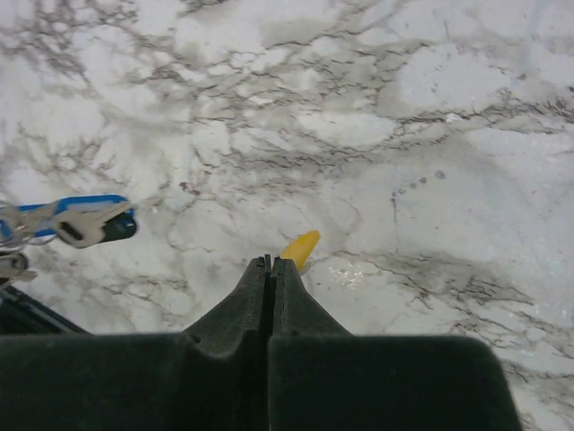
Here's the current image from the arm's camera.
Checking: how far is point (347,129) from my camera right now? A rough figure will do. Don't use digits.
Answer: Two hundred seventy-eight millimetres.
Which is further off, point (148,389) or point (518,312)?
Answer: Point (518,312).
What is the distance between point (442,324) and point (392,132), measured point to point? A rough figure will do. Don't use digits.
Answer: One hundred forty-one millimetres.
